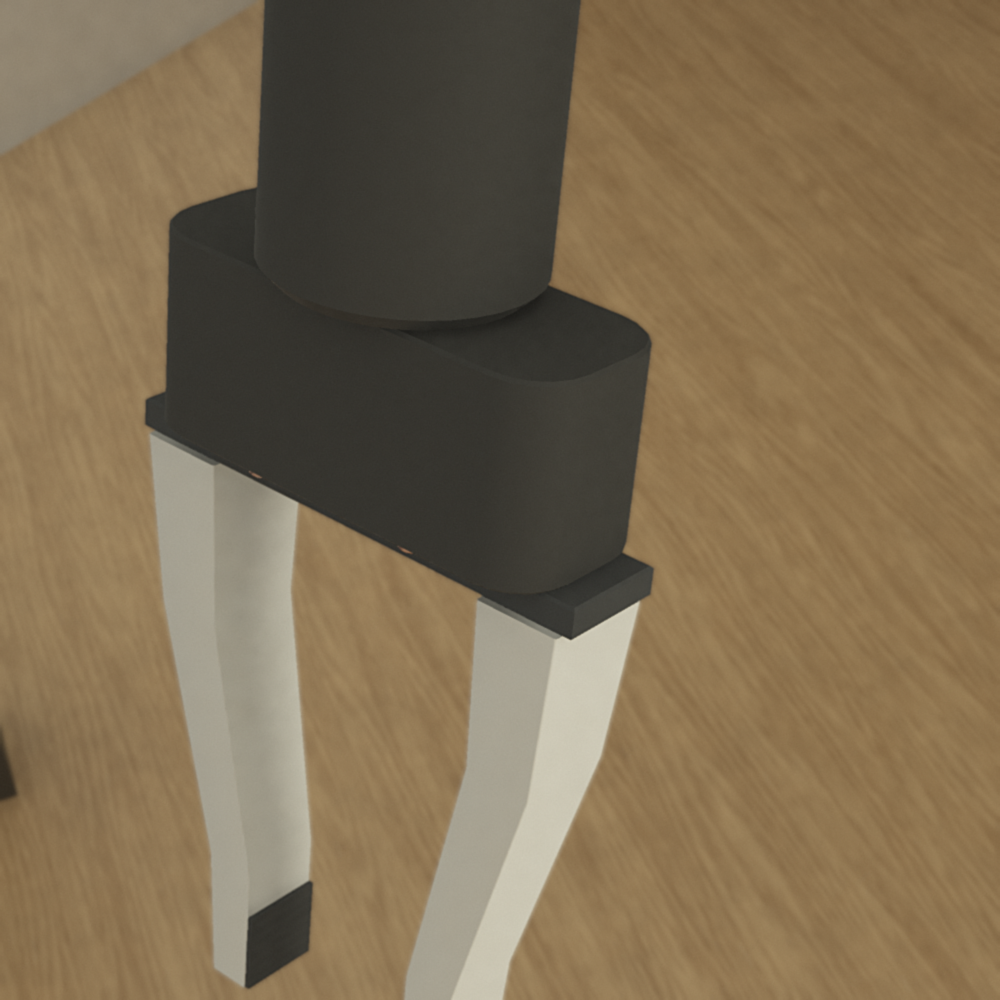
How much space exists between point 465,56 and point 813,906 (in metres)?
1.547

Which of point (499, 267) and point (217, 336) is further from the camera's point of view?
point (217, 336)

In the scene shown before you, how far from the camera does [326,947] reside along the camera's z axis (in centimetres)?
185.7

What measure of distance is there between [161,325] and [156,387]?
0.137 metres

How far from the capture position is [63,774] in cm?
207.5

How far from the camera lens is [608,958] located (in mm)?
1808

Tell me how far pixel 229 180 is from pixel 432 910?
2.650m

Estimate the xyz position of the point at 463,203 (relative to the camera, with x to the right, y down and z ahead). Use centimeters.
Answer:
(-0.5, -4.4, 35.5)

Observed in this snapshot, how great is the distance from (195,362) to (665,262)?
7.572 ft

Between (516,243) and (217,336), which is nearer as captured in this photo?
(516,243)

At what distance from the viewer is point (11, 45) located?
3124 mm

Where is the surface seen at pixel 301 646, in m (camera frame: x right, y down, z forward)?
(-0.182, 0.135, 2.182)

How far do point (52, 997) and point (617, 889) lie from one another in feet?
1.474

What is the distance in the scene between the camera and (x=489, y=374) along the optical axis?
356 mm

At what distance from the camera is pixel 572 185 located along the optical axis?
2867 mm

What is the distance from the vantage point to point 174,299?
39.8 cm

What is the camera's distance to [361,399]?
376 mm

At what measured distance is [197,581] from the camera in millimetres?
429

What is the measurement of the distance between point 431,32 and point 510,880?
14.9cm

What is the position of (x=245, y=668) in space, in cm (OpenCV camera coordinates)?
(-4.7, 3.1, 43.9)
